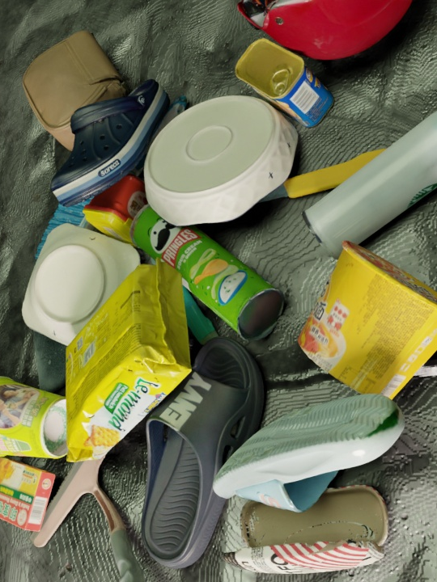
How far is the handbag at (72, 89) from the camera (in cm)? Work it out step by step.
Edge pixels: (24, 74), (73, 145)
Real size parallel to the image plane ≈ 13.8 cm
Apparent size = √((73 − 24)² + (145 − 74)²) = 86 px
Focal length ≈ 740 px
Distance = focal length × real size ÷ apparent size = 740 × 13.8 ÷ 86 = 118.7 cm
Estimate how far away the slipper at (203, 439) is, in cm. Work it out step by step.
Edge pixels: (241, 344), (151, 556)
Real size parallel to the image plane ≈ 25.9 cm
Apparent size = √((241 − 151)² + (556 − 344)²) = 230 px
Distance = focal length × real size ÷ apparent size = 740 × 25.9 ÷ 230 = 83.3 cm
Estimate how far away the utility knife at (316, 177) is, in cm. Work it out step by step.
Edge pixels: (260, 201), (384, 148)
Real size parallel to the image plane ≈ 16.0 cm
Apparent size = √((384 − 260)² + (201 − 148)²) = 135 px
Distance = focal length × real size ÷ apparent size = 740 × 16.0 ÷ 135 = 87.7 cm
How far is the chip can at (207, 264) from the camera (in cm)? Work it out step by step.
Edge pixels: (138, 212), (275, 326)
Real size parallel to the image plane ≈ 21.9 cm
Apparent size = √((275 − 138)² + (326 − 212)²) = 178 px
Distance = focal length × real size ÷ apparent size = 740 × 21.9 ÷ 178 = 91.0 cm
